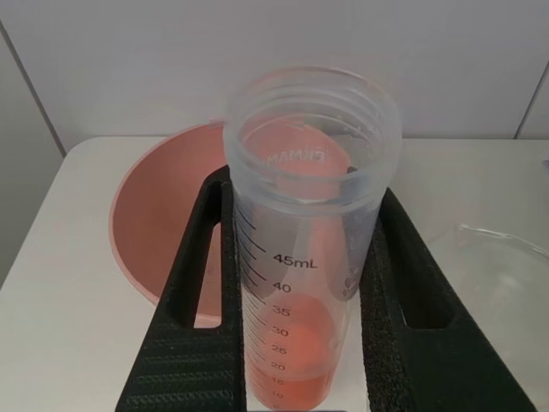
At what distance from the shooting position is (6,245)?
0.578m

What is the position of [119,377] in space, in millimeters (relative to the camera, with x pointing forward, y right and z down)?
(291, -96, 106)

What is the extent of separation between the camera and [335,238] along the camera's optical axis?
0.097 m

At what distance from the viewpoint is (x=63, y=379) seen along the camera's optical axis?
0.954 feet

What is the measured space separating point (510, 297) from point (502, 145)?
14.3cm

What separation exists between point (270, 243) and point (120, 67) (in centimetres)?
31.4

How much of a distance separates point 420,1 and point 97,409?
0.330 metres

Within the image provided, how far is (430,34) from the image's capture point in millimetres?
337

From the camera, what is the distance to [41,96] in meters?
0.390

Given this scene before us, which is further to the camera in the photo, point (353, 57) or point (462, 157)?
point (462, 157)

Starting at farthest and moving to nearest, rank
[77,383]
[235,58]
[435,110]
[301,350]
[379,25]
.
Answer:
[435,110] → [235,58] → [379,25] → [77,383] → [301,350]

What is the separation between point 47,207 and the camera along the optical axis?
1.238 ft

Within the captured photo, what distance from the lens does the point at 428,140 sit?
407 mm

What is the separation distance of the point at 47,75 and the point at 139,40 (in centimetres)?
8.8

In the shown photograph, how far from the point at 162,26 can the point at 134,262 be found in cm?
17.4

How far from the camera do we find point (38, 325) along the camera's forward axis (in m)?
0.313

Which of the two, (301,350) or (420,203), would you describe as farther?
(420,203)

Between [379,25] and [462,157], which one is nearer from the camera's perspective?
[379,25]

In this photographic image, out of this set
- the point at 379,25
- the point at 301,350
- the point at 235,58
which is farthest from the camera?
the point at 235,58

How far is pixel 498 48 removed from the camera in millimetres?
344

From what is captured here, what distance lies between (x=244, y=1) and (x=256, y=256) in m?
0.264

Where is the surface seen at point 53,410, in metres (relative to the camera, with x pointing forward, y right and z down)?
(0.280, -0.132, 0.122)

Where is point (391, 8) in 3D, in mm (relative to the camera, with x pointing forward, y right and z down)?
(323, 79, -133)
